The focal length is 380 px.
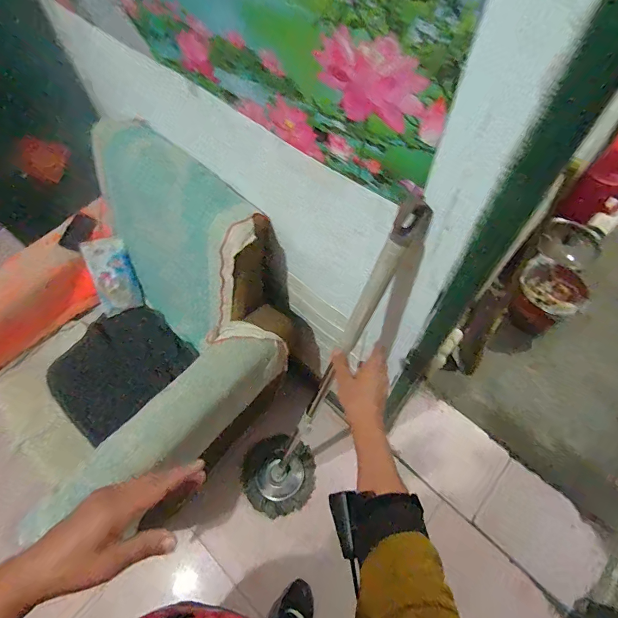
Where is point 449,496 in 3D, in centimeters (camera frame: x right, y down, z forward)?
(44.1, 58.7, 118.9)

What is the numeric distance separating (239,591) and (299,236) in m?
1.00

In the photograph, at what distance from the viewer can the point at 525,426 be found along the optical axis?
130.9cm

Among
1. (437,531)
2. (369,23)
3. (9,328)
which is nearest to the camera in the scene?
(369,23)

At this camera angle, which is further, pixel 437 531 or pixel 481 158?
pixel 437 531

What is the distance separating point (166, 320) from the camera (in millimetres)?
1090

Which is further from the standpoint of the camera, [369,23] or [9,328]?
[9,328]

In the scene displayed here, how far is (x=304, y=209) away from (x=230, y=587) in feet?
3.48

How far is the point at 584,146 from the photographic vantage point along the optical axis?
5.257 feet

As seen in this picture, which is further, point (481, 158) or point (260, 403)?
point (260, 403)

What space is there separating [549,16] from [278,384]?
1135mm

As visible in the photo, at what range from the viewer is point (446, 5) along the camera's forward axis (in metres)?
0.31

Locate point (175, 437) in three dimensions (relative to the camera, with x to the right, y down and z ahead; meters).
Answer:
(-0.273, 0.263, 0.773)

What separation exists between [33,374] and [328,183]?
37.61 inches

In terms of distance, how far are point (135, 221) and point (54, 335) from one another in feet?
1.34

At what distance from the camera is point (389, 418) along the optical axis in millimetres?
1300

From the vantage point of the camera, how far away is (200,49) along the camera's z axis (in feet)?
1.85

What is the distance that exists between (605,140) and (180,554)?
2.20 meters

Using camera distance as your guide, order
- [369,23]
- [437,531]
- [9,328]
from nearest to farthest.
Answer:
[369,23], [9,328], [437,531]

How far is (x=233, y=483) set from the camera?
1.20 meters

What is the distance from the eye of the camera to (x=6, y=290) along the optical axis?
97.3 centimetres

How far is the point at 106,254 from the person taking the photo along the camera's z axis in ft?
3.32

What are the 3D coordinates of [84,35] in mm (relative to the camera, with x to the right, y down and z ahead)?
(-467, -570, 789)
